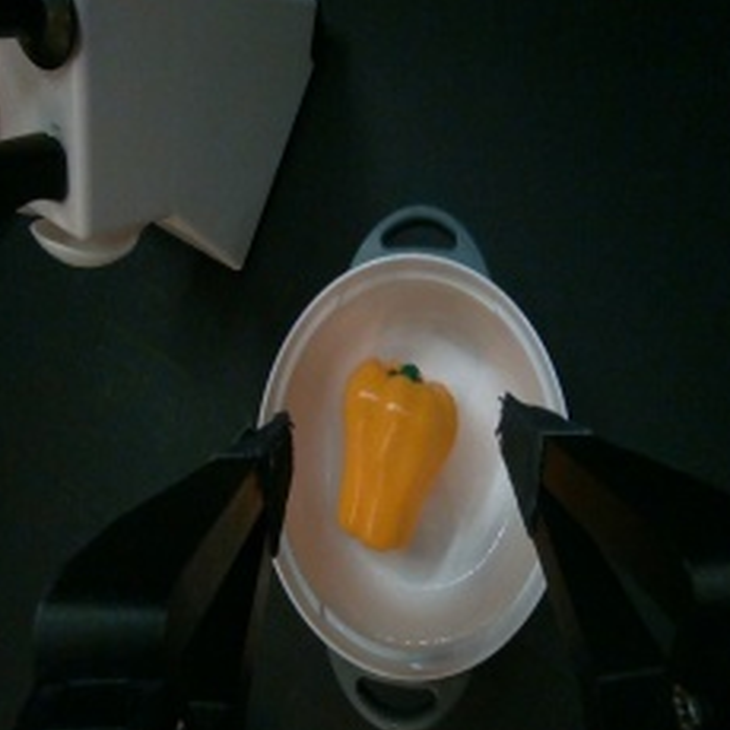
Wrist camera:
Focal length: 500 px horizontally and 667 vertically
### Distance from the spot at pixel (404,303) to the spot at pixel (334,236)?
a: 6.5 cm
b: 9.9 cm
a

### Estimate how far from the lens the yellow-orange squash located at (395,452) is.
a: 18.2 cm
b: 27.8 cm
a

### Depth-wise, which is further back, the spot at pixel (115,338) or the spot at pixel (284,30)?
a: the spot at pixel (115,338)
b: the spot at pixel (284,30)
a

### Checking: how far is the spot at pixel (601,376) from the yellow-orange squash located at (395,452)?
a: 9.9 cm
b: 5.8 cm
a

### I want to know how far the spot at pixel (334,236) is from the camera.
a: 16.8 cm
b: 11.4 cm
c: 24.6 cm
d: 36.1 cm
c

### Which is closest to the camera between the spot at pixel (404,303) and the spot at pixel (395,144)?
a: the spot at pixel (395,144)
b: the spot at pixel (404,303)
b

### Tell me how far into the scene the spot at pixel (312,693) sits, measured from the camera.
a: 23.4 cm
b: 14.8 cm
a

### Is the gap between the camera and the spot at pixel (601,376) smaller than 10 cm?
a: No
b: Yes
a

